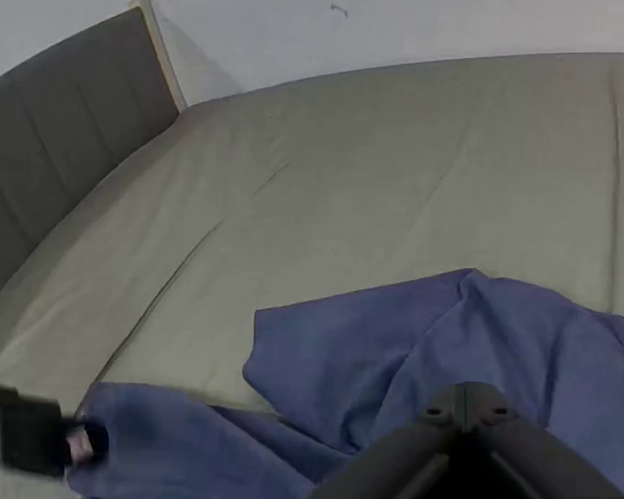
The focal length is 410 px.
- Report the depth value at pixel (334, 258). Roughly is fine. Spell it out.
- four hundred thirty-five millimetres
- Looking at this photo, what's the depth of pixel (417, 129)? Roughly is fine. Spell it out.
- six hundred four millimetres
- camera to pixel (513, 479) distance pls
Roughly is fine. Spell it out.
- sixty-four millimetres
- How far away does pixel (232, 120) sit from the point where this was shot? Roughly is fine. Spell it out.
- nine hundred fifty millimetres
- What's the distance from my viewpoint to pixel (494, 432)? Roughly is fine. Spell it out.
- seventy-seven millimetres
